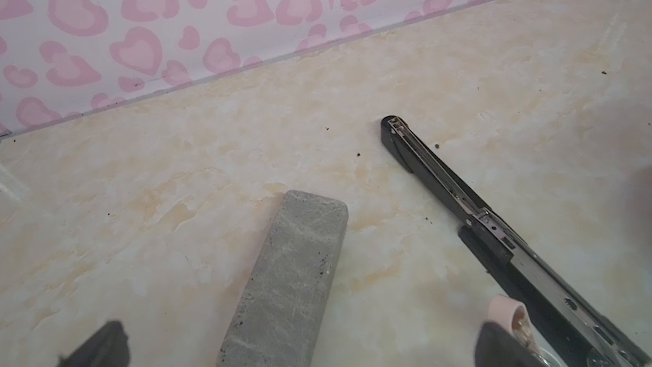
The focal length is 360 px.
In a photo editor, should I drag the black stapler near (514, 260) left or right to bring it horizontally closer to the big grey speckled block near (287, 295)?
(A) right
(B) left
(B)
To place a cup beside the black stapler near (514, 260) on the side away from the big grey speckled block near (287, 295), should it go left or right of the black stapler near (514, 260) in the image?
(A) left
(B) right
(B)
